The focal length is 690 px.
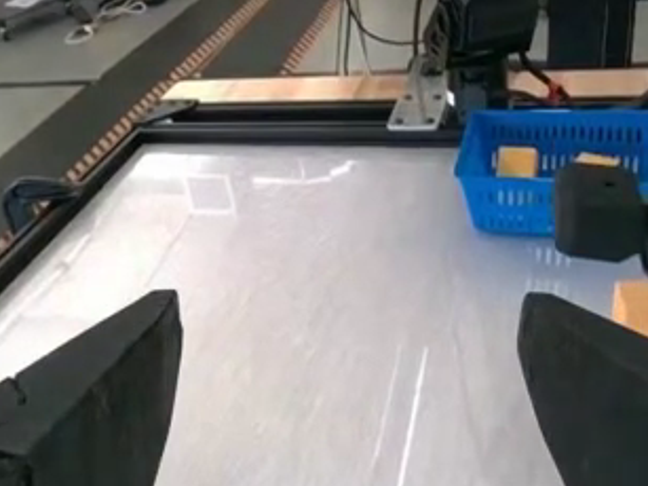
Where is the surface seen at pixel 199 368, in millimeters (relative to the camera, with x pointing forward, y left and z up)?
(457, 83, -83)

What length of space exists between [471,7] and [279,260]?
25.8 centimetres

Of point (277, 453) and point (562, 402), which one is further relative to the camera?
point (277, 453)

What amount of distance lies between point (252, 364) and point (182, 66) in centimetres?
264.4

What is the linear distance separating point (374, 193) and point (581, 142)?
0.575 feet

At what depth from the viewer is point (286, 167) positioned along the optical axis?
2.164ft

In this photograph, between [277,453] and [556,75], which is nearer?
[277,453]

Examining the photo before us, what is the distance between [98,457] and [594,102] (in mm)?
682

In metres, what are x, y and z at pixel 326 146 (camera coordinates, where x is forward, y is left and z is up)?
(0.679, -0.001, 0.096)

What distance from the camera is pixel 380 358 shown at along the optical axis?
44.4 centimetres

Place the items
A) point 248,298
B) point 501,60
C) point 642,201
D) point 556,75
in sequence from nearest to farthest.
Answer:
point 642,201 → point 248,298 → point 501,60 → point 556,75

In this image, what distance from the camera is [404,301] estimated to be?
485mm

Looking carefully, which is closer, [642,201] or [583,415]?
[583,415]

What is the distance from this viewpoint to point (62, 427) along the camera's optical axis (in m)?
0.065

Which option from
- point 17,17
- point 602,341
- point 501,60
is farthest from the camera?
point 17,17

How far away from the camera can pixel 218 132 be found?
71.9cm

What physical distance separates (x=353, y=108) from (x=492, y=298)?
31.6cm

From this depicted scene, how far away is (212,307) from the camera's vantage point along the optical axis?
1.662ft

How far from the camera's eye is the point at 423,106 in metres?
0.671

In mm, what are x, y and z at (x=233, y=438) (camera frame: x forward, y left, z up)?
(408, 54, -115)

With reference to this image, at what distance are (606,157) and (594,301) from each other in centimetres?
14.7

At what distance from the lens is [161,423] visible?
96 millimetres

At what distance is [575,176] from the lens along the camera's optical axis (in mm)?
352
